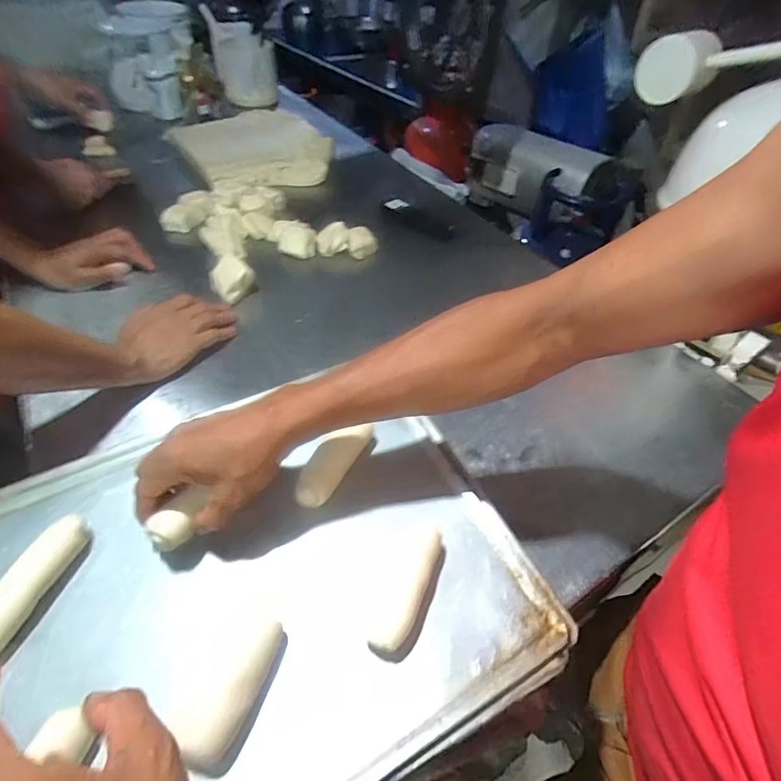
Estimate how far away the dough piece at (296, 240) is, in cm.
81.4
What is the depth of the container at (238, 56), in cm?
130.9
